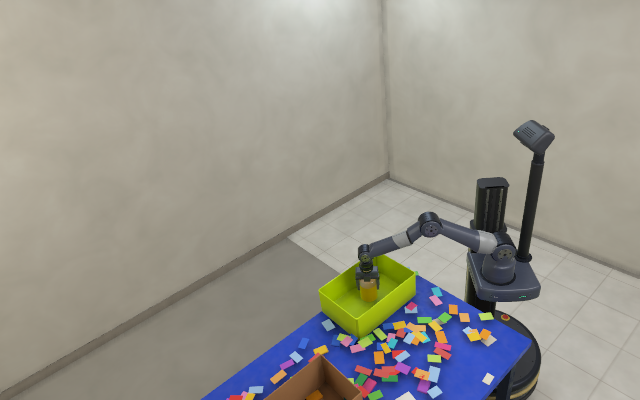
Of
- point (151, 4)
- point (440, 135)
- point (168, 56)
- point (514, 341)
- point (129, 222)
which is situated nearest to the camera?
point (514, 341)

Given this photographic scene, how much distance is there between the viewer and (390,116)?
13.897 feet

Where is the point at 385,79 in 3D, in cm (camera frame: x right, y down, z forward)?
(64.5, -118.7, 407.2)

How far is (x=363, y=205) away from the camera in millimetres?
4226

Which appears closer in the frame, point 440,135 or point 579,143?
point 579,143

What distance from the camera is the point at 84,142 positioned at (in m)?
2.558

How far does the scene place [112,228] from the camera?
2849mm

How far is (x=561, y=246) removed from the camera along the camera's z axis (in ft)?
10.996

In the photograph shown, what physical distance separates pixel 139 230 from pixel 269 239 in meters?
1.187

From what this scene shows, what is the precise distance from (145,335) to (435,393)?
7.580ft

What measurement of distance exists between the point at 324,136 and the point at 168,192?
4.915 ft

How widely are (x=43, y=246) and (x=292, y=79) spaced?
213.4cm

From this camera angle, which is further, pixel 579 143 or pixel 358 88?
pixel 358 88

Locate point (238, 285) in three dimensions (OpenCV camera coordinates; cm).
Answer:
(-68.0, 71.4, 345.0)

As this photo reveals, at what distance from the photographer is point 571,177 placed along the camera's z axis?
306.6 cm

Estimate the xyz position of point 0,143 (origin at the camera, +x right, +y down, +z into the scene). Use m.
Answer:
(-1.771, -0.313, 2.291)

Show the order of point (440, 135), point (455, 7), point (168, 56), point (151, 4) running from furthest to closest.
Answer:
point (440, 135)
point (455, 7)
point (168, 56)
point (151, 4)

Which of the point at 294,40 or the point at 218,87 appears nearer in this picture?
the point at 218,87

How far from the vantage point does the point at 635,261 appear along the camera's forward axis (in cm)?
296.9

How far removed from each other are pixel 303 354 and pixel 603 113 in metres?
2.466

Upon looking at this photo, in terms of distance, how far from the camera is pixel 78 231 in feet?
8.898

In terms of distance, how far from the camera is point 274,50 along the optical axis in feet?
10.467

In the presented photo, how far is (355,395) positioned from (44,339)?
235.8 centimetres
